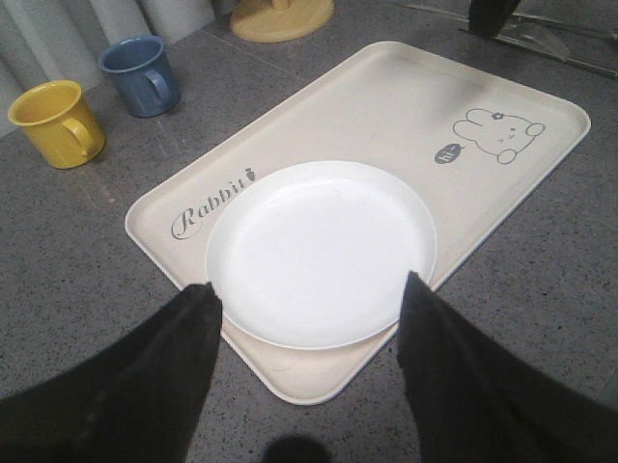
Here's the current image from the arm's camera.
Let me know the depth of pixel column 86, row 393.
0.07 m.
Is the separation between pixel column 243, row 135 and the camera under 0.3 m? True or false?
False.
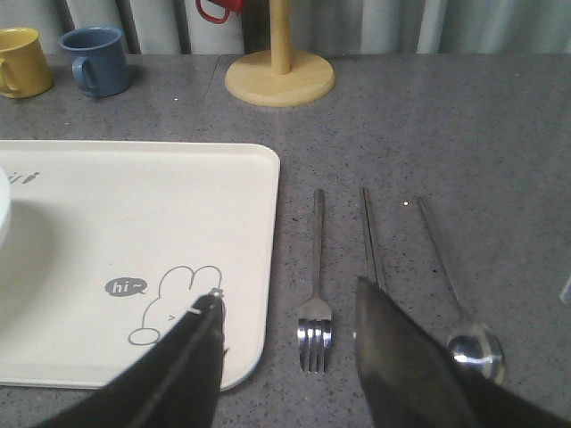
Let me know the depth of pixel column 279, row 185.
0.43 m.
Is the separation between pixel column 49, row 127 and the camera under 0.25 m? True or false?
False.
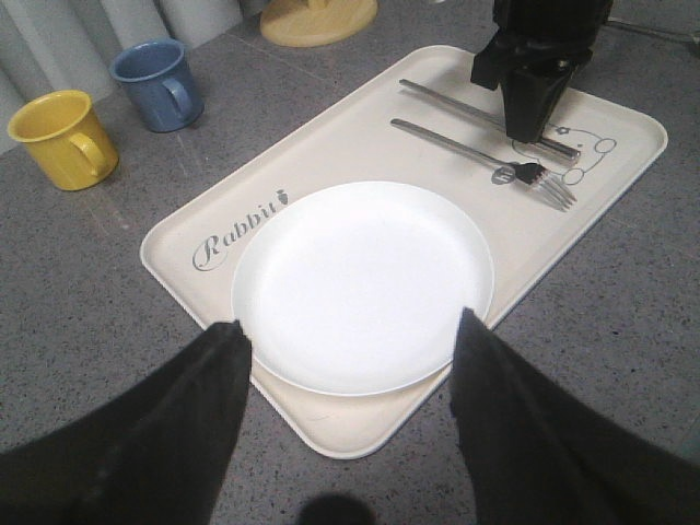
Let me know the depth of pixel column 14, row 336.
0.41 m.
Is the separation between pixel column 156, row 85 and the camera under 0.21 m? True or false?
False.
